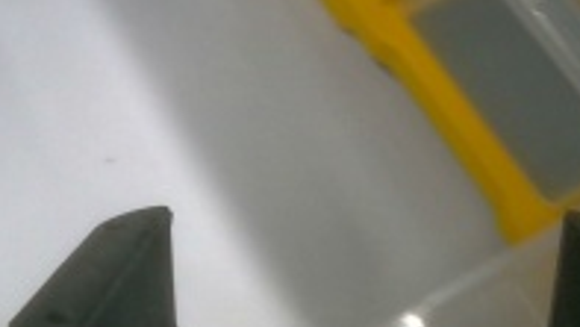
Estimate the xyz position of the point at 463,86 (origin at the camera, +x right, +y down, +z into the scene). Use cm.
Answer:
(7.2, -3.1, 26.5)

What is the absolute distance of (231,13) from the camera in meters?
0.299

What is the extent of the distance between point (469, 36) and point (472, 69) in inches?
0.53

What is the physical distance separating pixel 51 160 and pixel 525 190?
18.8cm

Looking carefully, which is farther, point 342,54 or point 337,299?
point 342,54

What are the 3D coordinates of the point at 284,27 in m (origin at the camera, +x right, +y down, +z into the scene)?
(-0.002, -0.062, 0.300)

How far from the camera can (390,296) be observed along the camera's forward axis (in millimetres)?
250

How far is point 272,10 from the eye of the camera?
0.303m

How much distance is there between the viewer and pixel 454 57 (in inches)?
10.34

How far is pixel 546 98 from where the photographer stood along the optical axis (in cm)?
22.9

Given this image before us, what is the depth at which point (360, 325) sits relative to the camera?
24.4 cm

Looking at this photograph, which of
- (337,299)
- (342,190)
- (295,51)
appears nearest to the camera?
(337,299)

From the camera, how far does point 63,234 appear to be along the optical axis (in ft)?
0.804

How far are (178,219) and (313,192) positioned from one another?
0.184 ft

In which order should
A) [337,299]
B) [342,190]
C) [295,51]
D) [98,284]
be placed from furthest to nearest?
[295,51]
[342,190]
[337,299]
[98,284]

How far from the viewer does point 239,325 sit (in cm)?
23.8

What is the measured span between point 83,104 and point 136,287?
20.3 centimetres

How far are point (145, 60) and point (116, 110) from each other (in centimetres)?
2.7

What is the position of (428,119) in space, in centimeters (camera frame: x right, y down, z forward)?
(6.2, -1.9, 28.8)

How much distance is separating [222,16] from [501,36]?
12.7 cm

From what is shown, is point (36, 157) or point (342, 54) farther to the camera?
point (342, 54)

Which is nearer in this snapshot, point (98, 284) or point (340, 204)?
point (98, 284)

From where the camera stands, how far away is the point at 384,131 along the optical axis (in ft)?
0.928
